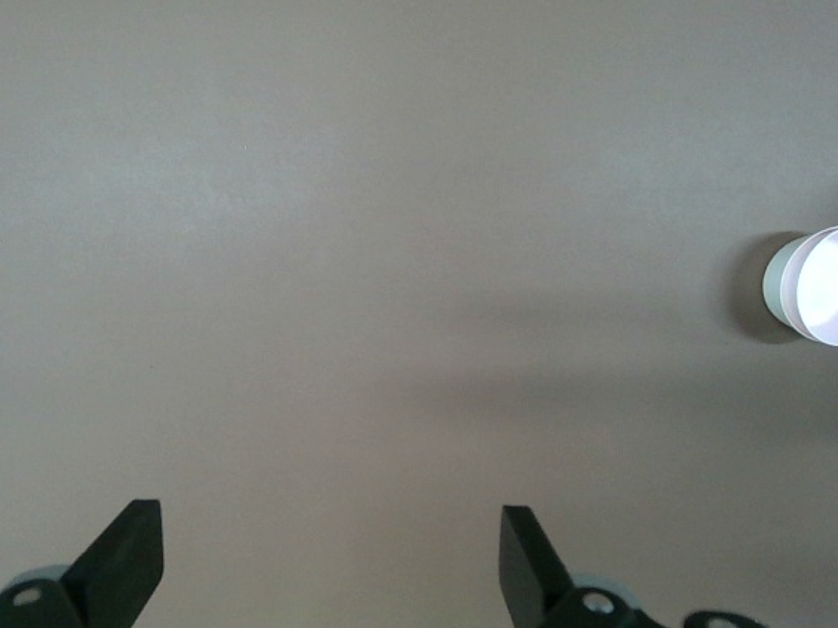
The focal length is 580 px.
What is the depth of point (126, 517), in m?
0.137
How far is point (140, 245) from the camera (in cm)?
61.1
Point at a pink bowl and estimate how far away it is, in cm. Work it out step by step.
Position in the image: (809, 284)
Edges: (799, 236), (799, 334)
Span in pixels = 334 − 236 = 98 px
Real span ≈ 10.0 cm
Distance = focal length × real span / span in pixels = 580 × 10.0 / 98 = 59.2 cm
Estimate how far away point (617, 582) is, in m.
0.652
